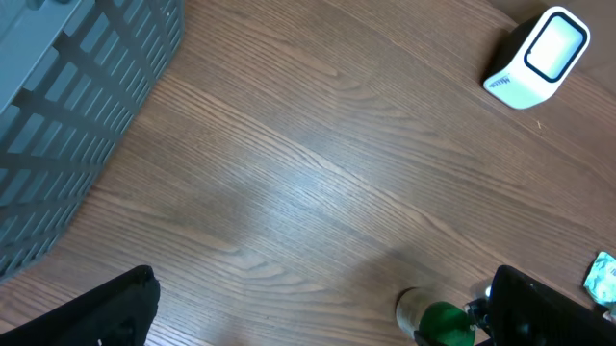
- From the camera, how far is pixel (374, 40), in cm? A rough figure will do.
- Approx. 47 centimeters.
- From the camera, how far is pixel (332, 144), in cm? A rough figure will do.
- Approx. 44 centimeters.
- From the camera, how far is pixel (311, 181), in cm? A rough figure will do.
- Approx. 43 centimeters.
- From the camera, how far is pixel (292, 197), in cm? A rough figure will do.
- Approx. 43 centimeters.
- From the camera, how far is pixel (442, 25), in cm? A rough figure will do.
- Approx. 50 centimeters.
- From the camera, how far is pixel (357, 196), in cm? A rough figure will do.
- Approx. 45 centimeters.
